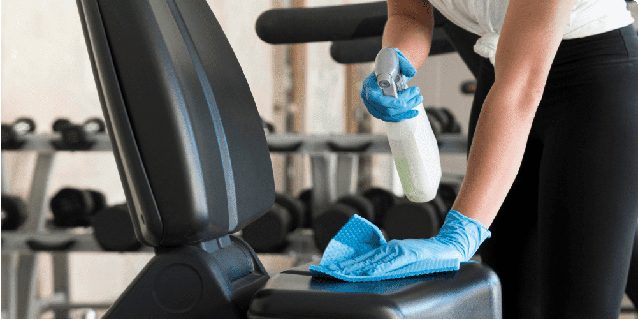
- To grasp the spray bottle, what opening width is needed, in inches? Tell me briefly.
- I'd put it at 2.4 in.
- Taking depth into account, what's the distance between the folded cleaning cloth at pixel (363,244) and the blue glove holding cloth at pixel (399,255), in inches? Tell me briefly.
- Approximately 2.3 in.
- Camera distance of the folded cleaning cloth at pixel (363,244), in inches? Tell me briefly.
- Close to 35.3 in.
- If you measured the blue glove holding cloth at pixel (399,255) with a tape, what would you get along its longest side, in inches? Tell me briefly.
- Probably 8.7 in.
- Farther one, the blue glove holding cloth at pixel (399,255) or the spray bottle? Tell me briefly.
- The spray bottle.
